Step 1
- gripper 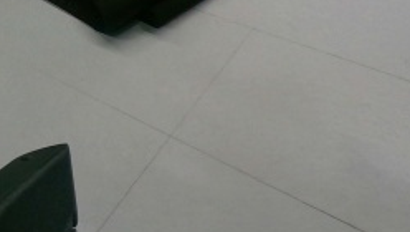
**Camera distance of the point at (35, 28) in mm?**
257

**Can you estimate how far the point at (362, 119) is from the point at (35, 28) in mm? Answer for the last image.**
223

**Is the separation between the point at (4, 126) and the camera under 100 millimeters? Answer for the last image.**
nope

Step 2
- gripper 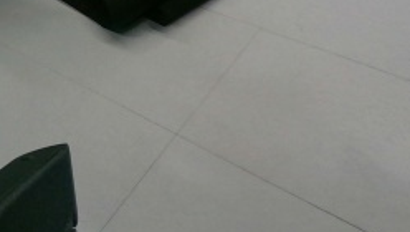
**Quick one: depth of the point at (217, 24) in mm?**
241

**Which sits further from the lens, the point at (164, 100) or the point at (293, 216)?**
point at (164, 100)

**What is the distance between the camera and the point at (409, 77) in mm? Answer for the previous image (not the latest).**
202

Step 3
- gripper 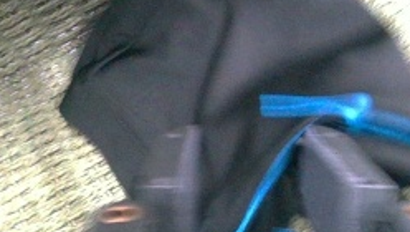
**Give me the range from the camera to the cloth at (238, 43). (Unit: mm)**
224

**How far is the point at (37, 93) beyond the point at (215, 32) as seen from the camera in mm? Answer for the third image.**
38

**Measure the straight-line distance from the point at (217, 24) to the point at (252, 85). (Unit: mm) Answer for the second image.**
57

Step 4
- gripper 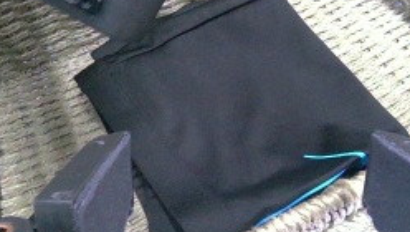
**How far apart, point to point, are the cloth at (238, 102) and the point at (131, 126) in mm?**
76

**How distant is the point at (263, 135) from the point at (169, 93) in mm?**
73

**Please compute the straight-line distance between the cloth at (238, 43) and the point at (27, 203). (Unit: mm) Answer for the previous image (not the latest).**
164

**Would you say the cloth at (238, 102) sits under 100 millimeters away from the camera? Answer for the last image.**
nope

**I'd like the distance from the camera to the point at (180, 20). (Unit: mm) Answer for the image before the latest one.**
239

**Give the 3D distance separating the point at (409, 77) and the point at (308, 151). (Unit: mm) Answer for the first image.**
79

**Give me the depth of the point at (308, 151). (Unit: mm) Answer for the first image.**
180

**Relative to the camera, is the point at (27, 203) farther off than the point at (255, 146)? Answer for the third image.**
yep

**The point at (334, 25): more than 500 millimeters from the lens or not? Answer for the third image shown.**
nope

